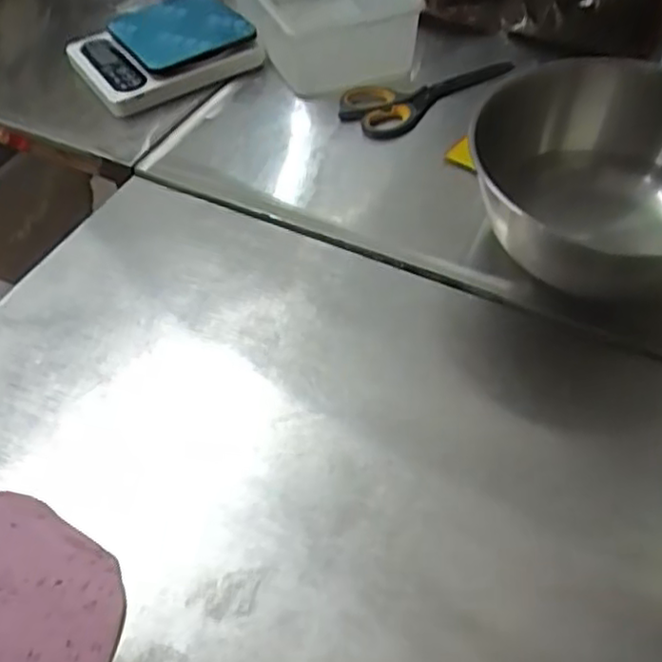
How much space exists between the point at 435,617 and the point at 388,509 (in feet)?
0.223

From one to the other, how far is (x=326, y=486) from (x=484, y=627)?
0.399 ft

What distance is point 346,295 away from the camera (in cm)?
52.7

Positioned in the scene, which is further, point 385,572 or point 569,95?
point 569,95

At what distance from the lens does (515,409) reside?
48.2cm

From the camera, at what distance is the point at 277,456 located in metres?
0.452

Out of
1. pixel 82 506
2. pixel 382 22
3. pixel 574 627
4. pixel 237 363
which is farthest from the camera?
pixel 382 22

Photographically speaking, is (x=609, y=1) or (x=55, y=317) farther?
(x=609, y=1)

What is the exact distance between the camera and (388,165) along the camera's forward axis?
0.638 m

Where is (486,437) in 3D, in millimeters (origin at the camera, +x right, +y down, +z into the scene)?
(105, 71, 463)

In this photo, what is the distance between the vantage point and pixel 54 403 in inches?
19.28

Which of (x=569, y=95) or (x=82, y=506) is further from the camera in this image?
(x=569, y=95)

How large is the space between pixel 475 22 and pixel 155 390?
0.507 meters

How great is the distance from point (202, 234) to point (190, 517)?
0.284m

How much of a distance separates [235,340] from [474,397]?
0.178 m

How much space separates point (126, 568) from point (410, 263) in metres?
0.301

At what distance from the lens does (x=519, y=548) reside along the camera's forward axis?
0.415m

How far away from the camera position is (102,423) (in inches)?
18.93

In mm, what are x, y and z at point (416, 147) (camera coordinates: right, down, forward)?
(79, -169, 637)

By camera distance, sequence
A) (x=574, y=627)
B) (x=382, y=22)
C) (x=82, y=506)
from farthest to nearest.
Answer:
(x=382, y=22) → (x=82, y=506) → (x=574, y=627)

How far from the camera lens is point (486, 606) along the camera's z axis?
0.390m

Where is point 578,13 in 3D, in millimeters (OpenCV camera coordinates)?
(228, -292, 634)

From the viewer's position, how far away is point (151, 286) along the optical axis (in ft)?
1.888
